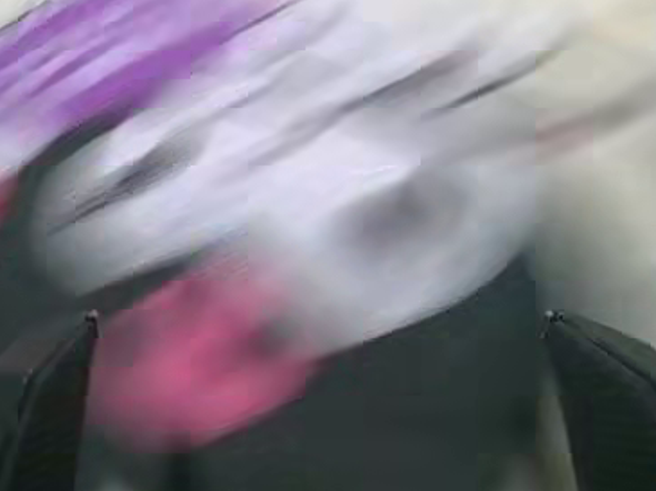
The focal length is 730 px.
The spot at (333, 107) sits 7 in from the camera.
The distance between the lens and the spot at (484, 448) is 6 in.
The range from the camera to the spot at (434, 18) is 9 in.
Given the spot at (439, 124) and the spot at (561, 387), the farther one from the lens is the spot at (439, 124).
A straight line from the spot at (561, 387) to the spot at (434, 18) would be 6 in long.
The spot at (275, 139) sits 7 in from the camera.
